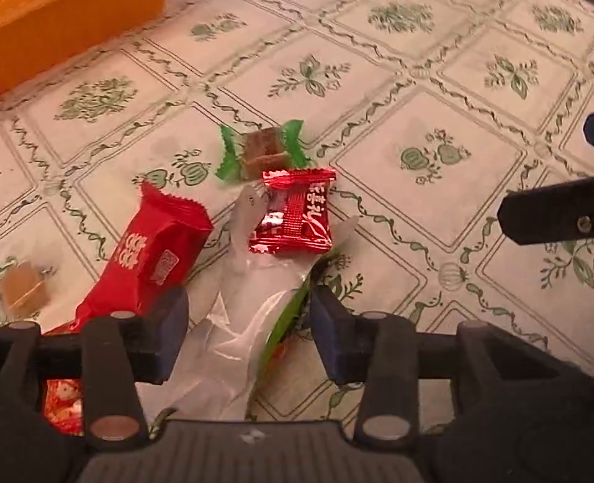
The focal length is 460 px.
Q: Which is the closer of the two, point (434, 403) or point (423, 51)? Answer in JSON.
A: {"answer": "point (434, 403)"}
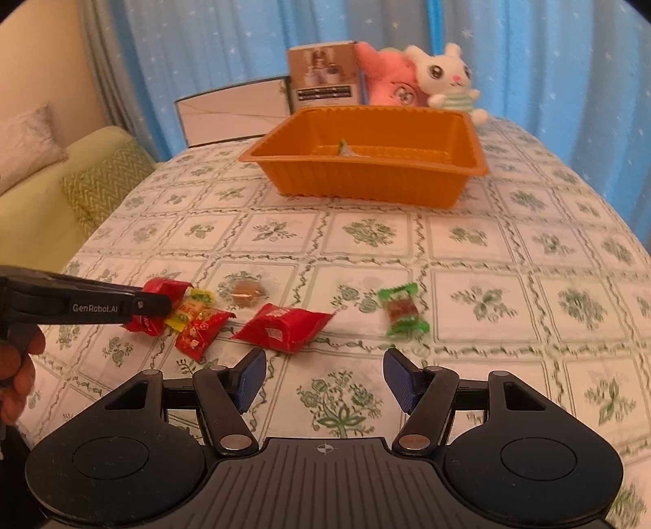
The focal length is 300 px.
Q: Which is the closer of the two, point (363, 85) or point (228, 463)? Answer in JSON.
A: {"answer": "point (228, 463)"}
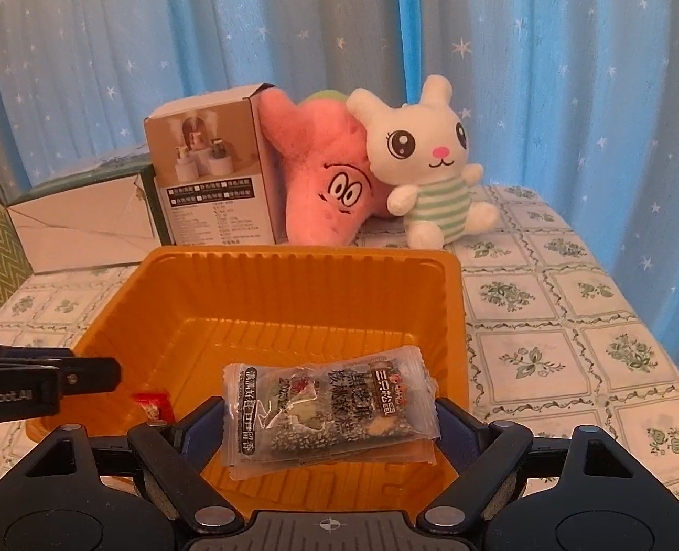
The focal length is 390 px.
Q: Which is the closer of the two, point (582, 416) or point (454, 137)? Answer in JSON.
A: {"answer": "point (582, 416)"}
